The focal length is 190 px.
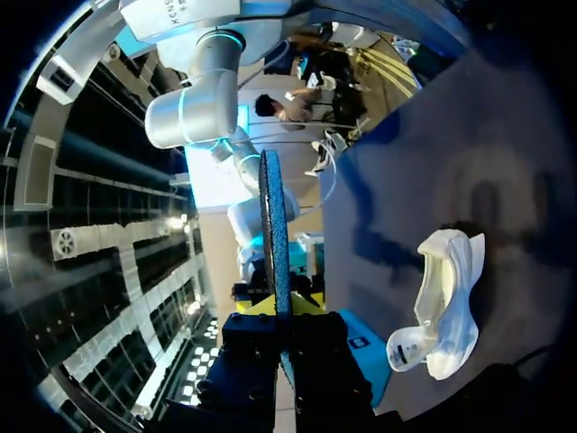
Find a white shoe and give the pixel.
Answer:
(445,310)

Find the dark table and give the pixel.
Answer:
(505, 136)

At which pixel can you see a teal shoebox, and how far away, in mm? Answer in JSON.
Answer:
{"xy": [369, 374], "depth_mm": 363}

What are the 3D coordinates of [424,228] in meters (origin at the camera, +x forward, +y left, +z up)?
(0.328, -0.290, -0.016)

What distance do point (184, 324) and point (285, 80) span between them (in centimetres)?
868.7

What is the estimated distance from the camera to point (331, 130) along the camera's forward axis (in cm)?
152.9

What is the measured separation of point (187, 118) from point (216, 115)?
2.16 inches

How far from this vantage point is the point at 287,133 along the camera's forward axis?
2.04 metres

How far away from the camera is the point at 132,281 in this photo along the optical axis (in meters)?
4.04

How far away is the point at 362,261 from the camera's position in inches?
24.02

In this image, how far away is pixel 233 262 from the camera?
2395mm

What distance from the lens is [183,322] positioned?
6309mm

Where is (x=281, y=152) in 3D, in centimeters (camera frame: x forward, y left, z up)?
(212.3, 6.1, 79.1)

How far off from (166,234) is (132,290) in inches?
108.90

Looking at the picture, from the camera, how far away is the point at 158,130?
0.27 meters

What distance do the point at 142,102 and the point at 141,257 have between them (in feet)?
17.36

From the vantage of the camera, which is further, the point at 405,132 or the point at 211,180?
the point at 211,180

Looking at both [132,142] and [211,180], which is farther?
[132,142]

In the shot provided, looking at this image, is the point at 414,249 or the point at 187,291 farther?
the point at 187,291

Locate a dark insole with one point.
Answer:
[273, 225]

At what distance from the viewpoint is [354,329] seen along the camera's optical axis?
551 millimetres
